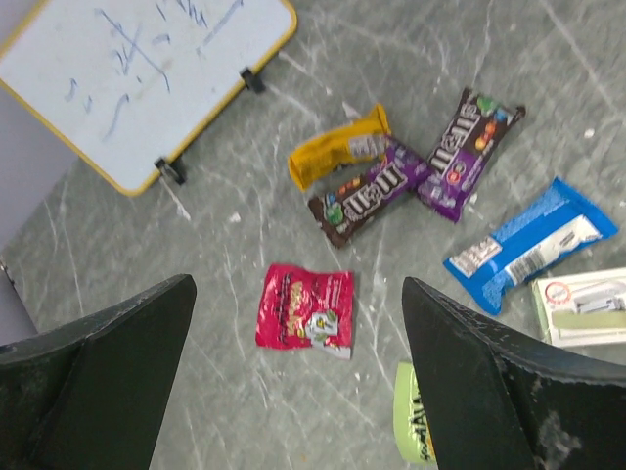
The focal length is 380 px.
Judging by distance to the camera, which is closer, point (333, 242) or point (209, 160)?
point (333, 242)

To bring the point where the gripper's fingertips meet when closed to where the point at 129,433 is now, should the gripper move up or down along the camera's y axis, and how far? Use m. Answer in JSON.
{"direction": "down", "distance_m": 0.032}

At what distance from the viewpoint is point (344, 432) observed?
0.371m

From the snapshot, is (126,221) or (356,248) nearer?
(356,248)

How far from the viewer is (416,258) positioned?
0.374 m

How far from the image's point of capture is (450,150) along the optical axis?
35.6cm

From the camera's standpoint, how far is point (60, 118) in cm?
44.4

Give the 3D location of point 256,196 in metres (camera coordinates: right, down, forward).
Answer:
(-0.064, -0.048, 0.447)

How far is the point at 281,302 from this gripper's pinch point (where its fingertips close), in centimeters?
26.2

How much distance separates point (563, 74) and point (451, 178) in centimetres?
14.4

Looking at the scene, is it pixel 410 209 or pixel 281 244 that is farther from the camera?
pixel 281 244

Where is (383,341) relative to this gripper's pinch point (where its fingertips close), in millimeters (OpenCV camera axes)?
(69, 82, 223)

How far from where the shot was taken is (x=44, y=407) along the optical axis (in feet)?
0.223

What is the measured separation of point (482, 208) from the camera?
1.183 feet

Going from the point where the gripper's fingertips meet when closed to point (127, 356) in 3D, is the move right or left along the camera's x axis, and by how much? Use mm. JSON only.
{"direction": "left", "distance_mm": 49}

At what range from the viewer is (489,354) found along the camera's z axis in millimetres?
75

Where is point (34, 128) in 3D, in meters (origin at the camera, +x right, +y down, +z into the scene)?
(-0.370, -0.145, 0.506)

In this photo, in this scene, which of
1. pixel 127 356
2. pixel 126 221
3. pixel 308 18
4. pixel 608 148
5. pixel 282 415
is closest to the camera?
pixel 127 356

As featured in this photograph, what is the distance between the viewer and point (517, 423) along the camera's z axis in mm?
64

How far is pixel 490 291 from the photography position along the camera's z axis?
328 millimetres

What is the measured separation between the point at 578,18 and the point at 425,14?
0.143 metres

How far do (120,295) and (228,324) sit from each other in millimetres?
166

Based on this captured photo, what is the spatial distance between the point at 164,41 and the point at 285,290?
0.313 metres

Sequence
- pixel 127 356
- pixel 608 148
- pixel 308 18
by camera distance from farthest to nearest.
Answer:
1. pixel 308 18
2. pixel 608 148
3. pixel 127 356

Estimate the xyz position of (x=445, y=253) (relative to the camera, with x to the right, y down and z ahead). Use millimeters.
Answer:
(128, 15, 366)

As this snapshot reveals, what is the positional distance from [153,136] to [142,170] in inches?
1.72

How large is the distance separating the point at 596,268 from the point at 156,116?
47.6cm
